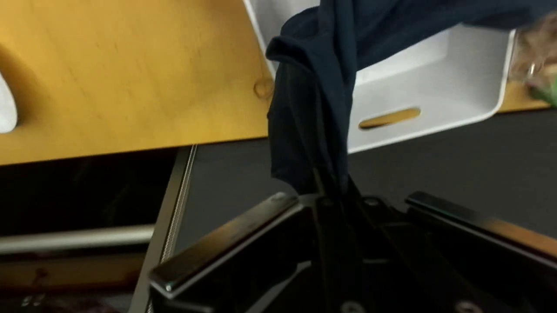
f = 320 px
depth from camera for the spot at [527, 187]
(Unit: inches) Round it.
21 inches.
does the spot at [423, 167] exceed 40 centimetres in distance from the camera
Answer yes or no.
Yes.
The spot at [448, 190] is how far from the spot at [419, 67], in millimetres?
229 millimetres.
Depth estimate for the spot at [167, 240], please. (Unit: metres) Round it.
0.61 metres.
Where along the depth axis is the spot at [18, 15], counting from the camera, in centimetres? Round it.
53 centimetres.
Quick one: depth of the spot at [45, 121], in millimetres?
676 millimetres.
